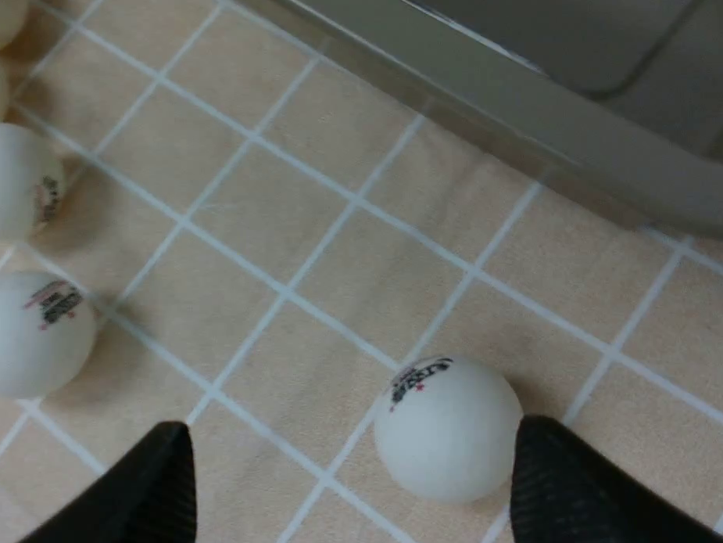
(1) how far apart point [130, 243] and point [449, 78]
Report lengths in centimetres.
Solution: 14.3
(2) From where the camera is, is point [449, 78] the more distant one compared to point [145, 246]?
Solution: no
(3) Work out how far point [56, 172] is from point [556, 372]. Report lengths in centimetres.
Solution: 17.5
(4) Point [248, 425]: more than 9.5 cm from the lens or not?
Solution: yes
